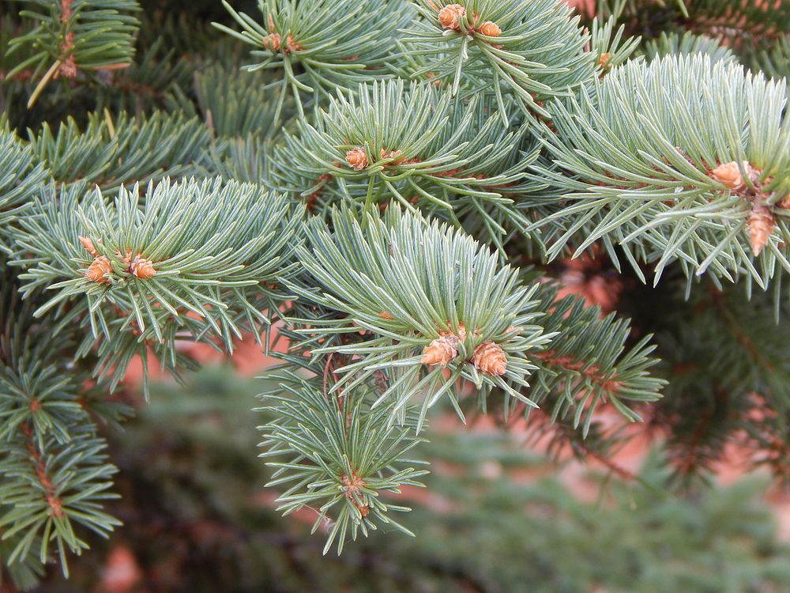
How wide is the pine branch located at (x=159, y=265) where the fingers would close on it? About 4.0 centimetres
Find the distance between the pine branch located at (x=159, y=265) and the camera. About 22.5 centimetres
